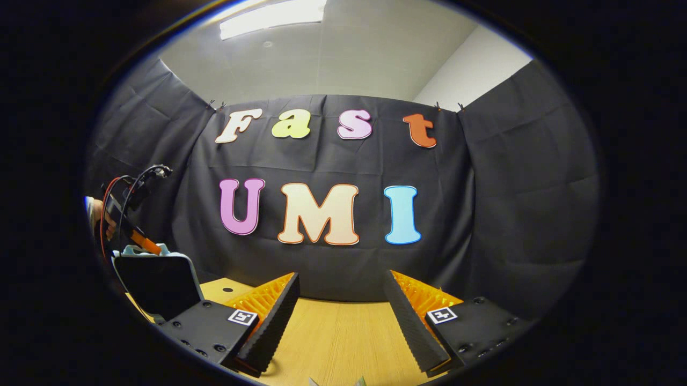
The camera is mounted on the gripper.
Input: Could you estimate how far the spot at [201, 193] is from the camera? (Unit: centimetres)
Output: Roughly 74.5 centimetres
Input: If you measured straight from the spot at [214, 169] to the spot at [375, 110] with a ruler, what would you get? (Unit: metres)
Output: Roughly 1.053 metres
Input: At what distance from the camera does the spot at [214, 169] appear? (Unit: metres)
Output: Roughly 0.782 metres
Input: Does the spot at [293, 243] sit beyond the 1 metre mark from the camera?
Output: No
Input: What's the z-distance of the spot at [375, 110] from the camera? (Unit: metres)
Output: Roughly 0.935 metres
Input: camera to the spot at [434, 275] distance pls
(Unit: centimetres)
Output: Roughly 74.1 centimetres
